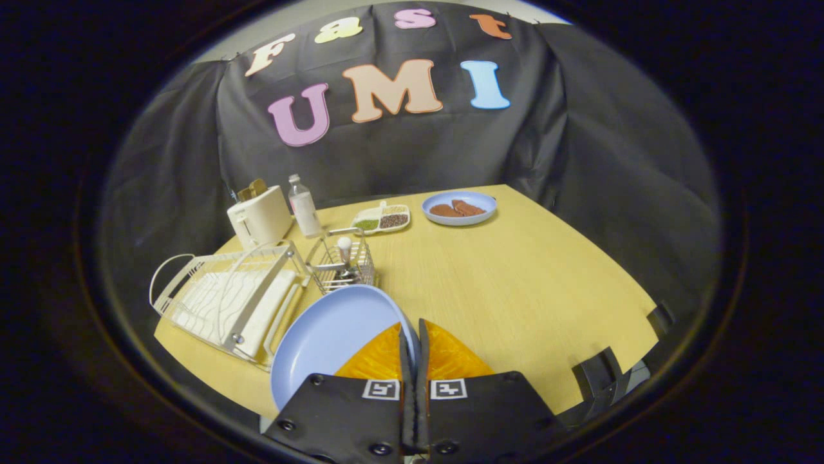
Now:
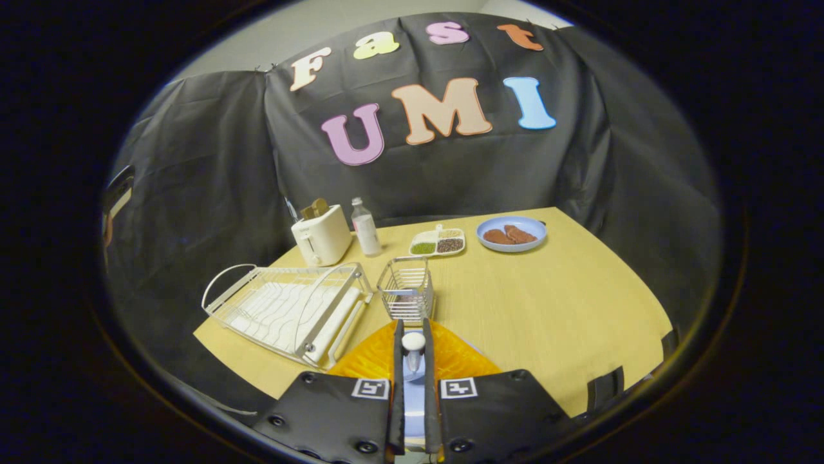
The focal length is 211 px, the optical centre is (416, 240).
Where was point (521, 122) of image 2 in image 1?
[474, 102]
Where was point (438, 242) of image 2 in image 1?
[381, 218]
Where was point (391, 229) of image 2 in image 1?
[334, 209]
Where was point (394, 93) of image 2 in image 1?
[345, 72]
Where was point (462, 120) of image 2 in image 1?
[412, 99]
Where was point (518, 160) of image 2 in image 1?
[467, 138]
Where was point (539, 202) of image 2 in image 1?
[488, 180]
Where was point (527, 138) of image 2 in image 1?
[478, 118]
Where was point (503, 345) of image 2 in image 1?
[460, 325]
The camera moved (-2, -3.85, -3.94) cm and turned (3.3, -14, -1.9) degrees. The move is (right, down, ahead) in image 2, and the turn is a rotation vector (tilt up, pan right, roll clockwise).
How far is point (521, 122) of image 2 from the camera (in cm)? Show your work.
Same point in image 1: (474, 102)
Lens distortion: too large to triangulate
Depth ≈ 61.5 cm
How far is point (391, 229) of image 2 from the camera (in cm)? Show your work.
Same point in image 1: (334, 209)
Lens distortion: small
Without the rotation = (334, 209) rotated by (-3.3, 14, 1.9) degrees = (390, 221)
Shift in y = 221 - 229 = -8 px, too small to triangulate
Depth ≈ 78.0 cm
